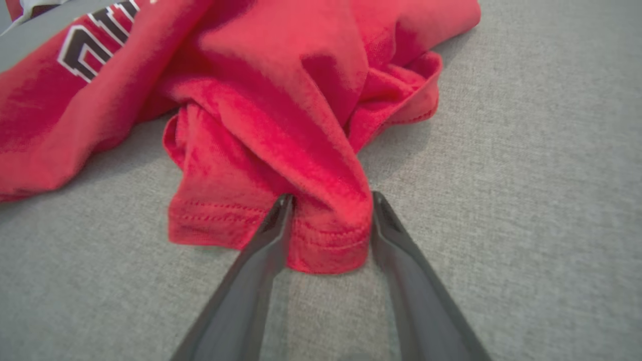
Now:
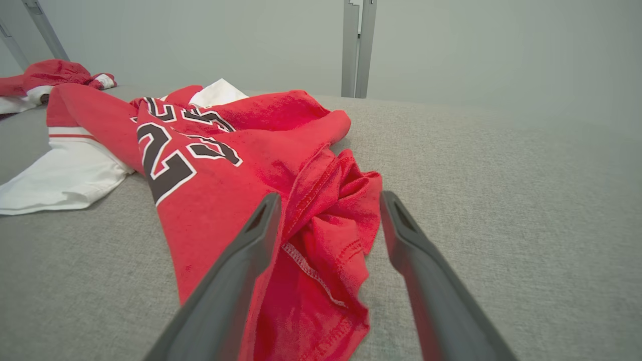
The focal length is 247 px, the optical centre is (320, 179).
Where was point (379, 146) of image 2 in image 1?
[531, 24]
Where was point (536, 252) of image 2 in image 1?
out of view
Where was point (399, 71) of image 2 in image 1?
out of view
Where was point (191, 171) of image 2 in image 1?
moved
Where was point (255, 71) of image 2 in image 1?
out of view
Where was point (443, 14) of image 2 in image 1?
out of view
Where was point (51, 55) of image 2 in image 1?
out of view
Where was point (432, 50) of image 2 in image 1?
out of view
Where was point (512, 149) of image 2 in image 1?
out of view
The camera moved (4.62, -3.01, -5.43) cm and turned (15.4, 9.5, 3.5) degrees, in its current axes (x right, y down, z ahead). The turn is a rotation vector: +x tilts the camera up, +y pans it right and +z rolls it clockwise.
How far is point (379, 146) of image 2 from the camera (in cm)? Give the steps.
In image 1: (531, 24)
Lens distortion: too large to triangulate
Depth by eye ≈ 25.9 cm
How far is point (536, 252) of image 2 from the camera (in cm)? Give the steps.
In image 1: out of view, so can't triangulate
Depth by eye ≈ 16.6 cm
